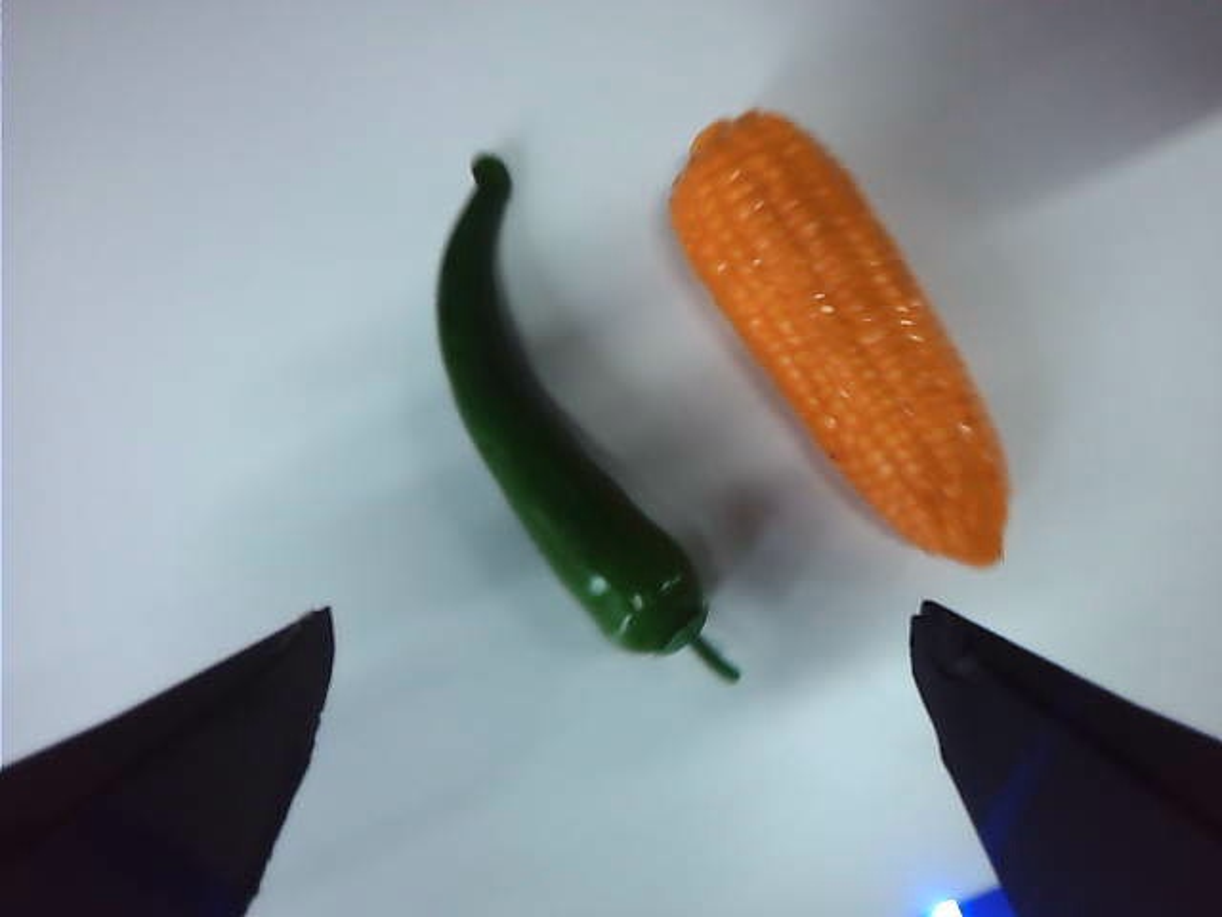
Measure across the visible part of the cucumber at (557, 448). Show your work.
Real size ≈ 14.1 cm
Edges: (454, 228), (653, 654)
Size in pixels = sqrt((653 - 454)^2 + (654 - 228)^2) = 470 px
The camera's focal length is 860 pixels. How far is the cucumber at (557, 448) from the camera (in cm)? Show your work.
Depth = focal length * real size / size in pixels = 860 * 14.1 / 470 = 25.8 cm
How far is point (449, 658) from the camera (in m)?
0.28
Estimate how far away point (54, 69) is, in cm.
33.0
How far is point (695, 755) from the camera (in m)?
0.27
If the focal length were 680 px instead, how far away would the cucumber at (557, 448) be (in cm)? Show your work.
Depth = focal length * real size / size in pixels = 680 * 14.1 / 470 = 20.4 cm
